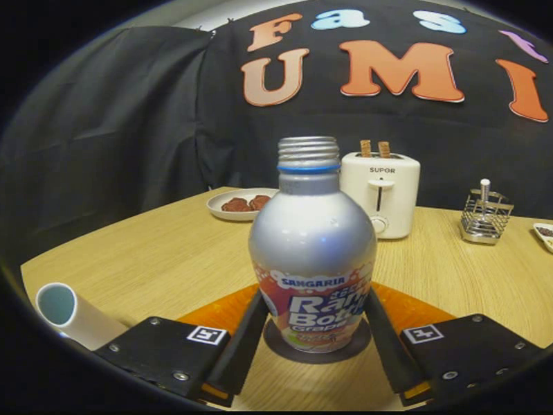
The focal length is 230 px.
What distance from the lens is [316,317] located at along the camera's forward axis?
10.0 centimetres

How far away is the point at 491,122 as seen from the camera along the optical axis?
34.9cm

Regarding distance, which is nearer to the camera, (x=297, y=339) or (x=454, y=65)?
(x=297, y=339)

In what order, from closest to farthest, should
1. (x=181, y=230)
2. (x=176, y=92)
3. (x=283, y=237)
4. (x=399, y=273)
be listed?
(x=283, y=237) → (x=399, y=273) → (x=181, y=230) → (x=176, y=92)

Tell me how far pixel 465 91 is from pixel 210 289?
2.432 ft

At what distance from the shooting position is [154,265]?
299 millimetres

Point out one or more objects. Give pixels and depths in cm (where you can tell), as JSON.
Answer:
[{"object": "white cup", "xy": [68, 312]}, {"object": "toaster", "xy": [383, 192], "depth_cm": 31.0}, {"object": "bottle", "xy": [312, 255], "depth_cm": 8.6}, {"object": "dark coaster", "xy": [283, 348]}]

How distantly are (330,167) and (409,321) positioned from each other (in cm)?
9.0

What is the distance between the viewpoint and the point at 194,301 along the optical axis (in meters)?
0.23

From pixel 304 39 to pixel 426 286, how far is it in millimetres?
809

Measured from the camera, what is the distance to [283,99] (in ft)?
2.16

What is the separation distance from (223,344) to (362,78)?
0.69 metres

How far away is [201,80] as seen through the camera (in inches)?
29.20

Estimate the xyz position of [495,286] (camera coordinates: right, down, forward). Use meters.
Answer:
(0.273, 0.119, 0.167)

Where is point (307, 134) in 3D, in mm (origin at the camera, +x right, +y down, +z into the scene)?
(90, -261, 663)

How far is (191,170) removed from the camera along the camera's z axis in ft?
2.75

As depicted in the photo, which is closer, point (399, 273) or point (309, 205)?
point (309, 205)

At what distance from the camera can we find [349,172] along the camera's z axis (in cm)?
32.9
